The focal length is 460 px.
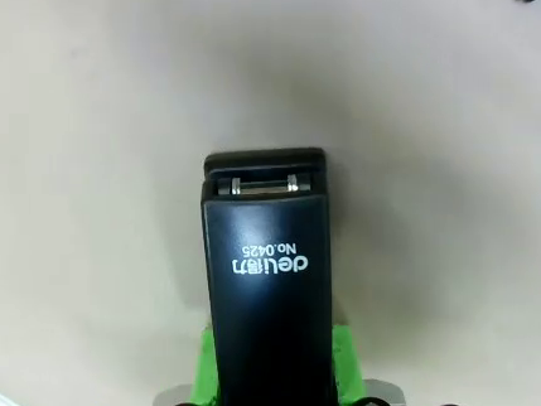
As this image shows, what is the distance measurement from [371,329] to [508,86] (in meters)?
0.088

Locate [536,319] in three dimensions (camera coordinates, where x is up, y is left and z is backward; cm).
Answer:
(-4.0, -9.6, -14.3)

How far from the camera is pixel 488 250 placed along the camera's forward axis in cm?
13.4

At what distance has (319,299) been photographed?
0.330 feet

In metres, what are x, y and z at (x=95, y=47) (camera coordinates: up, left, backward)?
(0.044, 0.048, -0.117)

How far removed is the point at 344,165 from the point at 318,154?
0.014 metres

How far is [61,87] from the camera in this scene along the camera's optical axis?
12.1 cm

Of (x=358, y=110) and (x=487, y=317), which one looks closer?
(x=358, y=110)

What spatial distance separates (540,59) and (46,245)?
0.536 feet

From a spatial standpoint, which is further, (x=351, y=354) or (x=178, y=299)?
(x=178, y=299)

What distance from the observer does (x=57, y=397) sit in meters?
0.170

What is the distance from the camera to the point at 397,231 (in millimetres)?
134

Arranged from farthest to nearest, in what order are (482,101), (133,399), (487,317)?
1. (133,399)
2. (487,317)
3. (482,101)

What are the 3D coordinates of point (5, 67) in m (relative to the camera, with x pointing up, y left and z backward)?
(0.042, 0.078, -0.119)

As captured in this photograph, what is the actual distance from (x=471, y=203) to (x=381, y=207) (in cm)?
2.8

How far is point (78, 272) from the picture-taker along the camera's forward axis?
145 mm

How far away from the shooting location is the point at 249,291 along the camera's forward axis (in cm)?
10.0

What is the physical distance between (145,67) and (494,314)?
0.136 m

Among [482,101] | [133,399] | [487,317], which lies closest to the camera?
[482,101]

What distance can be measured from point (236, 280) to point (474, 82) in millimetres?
83

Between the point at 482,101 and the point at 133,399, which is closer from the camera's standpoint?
the point at 482,101

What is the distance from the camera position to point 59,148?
0.421 feet

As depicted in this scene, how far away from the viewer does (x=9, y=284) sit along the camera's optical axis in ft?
0.487
